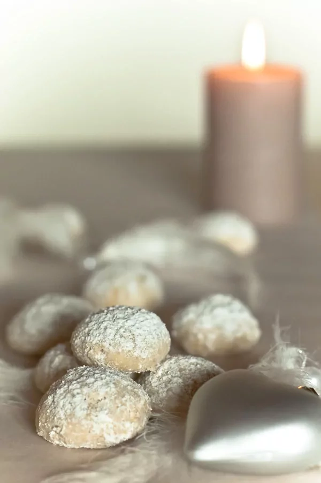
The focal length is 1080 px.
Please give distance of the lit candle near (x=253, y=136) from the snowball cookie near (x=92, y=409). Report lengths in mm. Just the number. 224
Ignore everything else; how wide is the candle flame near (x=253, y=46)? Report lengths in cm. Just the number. 1.2
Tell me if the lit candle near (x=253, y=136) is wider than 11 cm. no
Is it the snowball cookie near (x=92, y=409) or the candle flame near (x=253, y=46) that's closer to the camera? snowball cookie
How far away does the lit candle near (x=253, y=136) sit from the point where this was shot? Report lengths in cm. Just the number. 54.6
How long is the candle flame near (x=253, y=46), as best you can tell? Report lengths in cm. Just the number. 2.5
